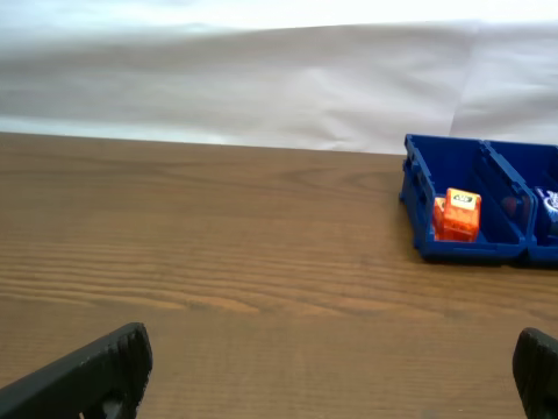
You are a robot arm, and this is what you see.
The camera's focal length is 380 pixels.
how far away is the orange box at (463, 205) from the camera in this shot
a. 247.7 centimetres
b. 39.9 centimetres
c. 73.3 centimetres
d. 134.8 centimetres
b
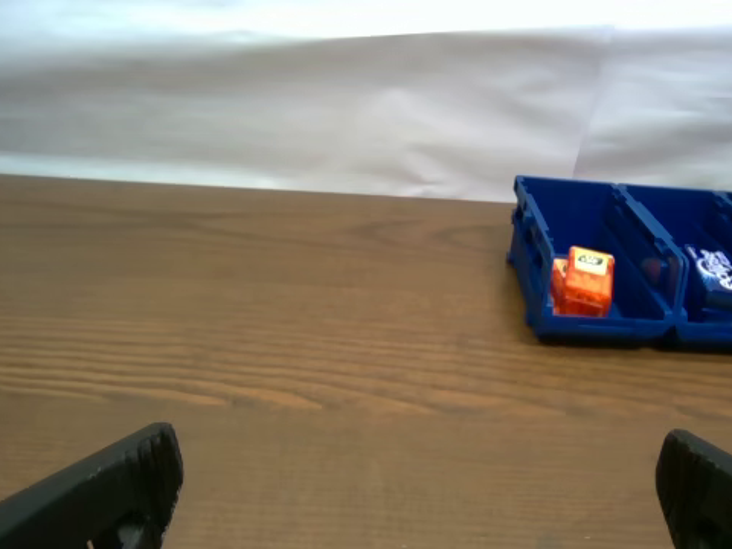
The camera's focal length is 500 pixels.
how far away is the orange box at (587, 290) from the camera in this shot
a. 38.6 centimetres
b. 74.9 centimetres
a
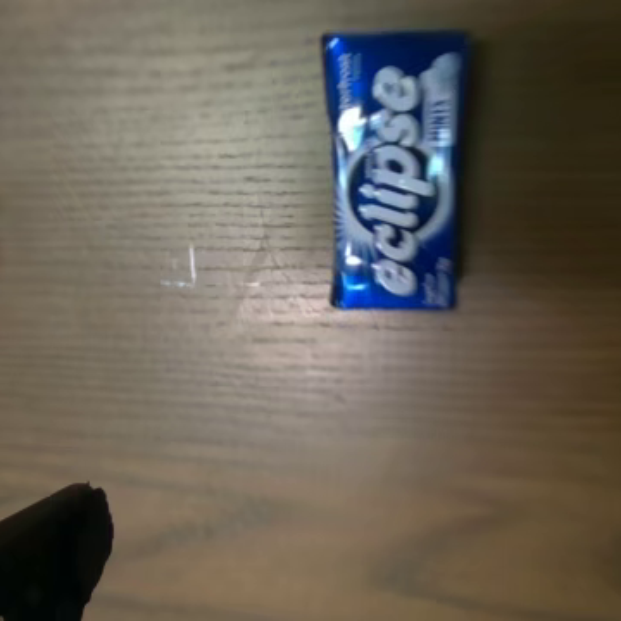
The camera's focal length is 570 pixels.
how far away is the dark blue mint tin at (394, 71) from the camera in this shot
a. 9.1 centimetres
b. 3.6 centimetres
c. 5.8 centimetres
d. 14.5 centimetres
d
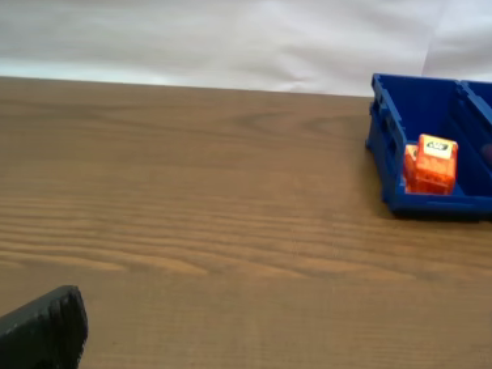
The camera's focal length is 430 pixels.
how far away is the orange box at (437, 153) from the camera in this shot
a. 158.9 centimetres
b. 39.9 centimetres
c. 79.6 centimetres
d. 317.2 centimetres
b
